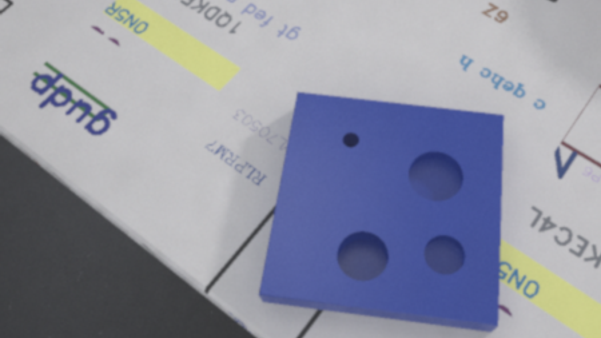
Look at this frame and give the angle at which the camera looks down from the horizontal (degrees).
65°
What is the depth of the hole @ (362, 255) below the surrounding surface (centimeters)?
1.2 cm
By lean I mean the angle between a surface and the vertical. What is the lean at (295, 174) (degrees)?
90°
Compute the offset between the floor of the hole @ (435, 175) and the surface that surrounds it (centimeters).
0.7 cm
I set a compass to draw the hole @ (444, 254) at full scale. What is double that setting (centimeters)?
1.8 cm
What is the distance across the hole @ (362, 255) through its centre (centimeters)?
2.3 cm
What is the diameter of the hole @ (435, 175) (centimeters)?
2.5 cm
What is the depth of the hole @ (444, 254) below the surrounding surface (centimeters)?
0.7 cm
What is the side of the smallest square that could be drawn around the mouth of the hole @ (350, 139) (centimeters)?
0.8 cm
